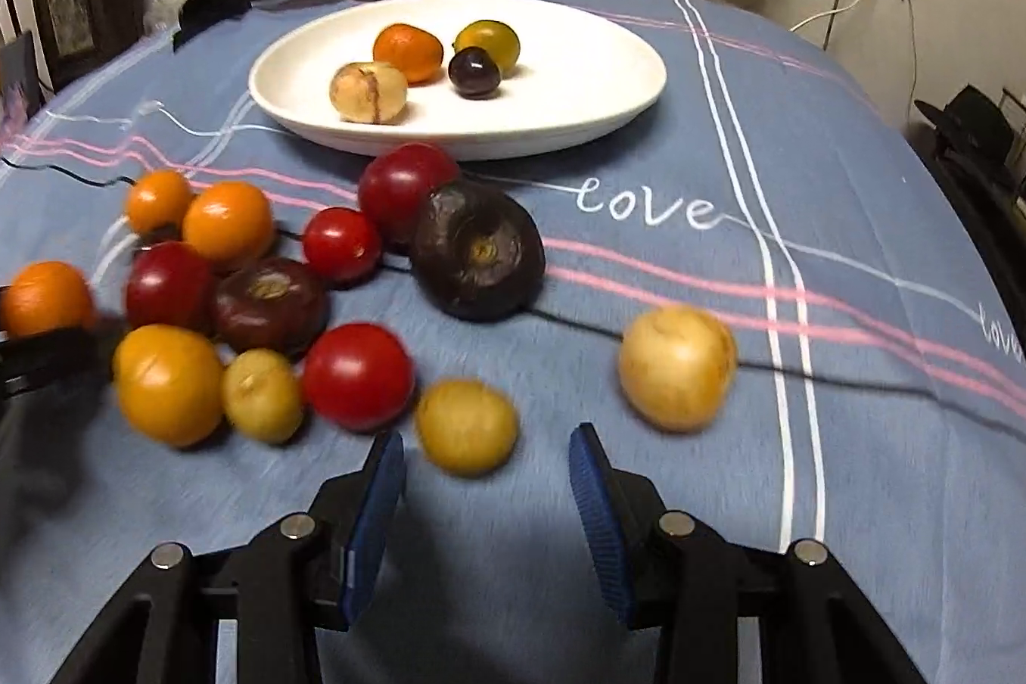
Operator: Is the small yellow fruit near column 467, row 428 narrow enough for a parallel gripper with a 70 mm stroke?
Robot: yes
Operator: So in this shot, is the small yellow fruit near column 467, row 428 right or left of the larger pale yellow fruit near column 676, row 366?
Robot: left
